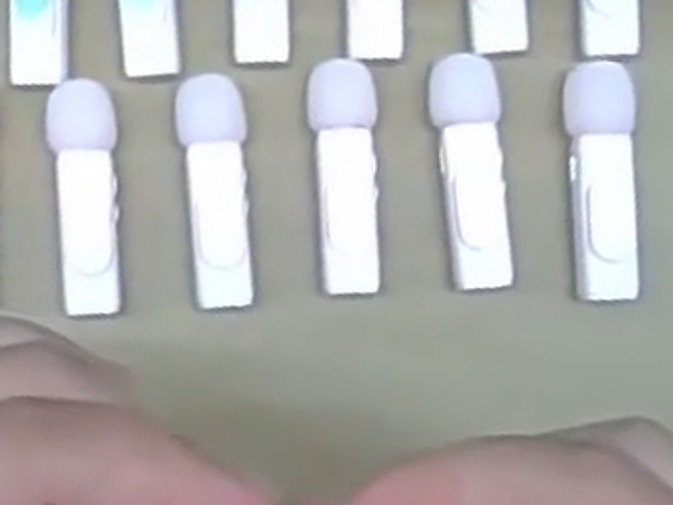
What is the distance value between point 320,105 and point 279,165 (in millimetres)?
21

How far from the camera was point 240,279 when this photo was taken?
365 millimetres

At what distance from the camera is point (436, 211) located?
379 mm

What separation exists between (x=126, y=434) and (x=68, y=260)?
0.170 metres

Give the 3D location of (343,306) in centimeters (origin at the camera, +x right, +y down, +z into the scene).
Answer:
(0.2, 1.5, 37.9)

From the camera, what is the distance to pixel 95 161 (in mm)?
367

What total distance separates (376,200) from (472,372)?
0.179 ft

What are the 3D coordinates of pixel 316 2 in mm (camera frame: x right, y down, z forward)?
(-6, -71, 384)

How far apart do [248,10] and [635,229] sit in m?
0.122

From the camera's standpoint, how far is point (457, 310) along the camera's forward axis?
1.236 ft

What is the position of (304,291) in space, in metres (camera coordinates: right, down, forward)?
(-0.009, 0.011, 0.378)

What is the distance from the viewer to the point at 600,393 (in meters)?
0.371

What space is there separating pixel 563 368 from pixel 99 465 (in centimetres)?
20.0

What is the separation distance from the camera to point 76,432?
197mm

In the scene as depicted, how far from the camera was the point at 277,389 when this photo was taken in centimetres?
37.6

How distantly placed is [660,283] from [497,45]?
0.079m

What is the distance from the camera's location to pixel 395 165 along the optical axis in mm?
380

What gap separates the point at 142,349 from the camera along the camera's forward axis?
1.219 ft
